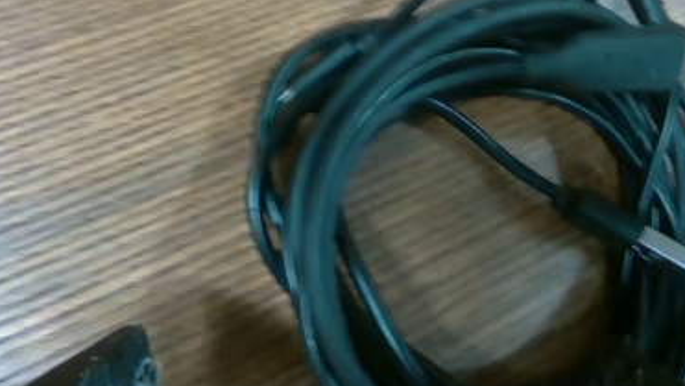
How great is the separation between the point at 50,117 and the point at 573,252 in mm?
122

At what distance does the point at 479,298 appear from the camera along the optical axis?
0.140 meters

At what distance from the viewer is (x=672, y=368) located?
0.440ft

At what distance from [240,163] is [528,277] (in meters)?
0.073

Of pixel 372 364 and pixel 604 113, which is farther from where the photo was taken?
pixel 604 113

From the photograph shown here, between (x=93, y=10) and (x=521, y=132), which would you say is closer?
(x=93, y=10)

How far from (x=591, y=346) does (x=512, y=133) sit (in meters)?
0.056

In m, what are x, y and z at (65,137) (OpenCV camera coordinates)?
(-0.054, -0.011, 0.119)

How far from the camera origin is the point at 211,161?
12.6cm

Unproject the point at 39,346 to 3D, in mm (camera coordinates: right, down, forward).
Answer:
(-55, 28, 115)

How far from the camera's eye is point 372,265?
0.437 feet

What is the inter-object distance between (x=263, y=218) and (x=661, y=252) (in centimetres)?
8.8

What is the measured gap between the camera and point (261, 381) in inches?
4.91

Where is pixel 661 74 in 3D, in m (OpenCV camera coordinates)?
(0.072, -0.026, 0.128)

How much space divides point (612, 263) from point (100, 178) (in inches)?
4.81

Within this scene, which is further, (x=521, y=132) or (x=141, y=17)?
(x=521, y=132)

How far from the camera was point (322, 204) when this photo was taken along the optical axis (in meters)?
0.109

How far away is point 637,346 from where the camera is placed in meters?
0.138

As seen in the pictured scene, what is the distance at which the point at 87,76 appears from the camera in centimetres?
12.1

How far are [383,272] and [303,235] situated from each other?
32mm

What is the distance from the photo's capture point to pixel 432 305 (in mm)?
137
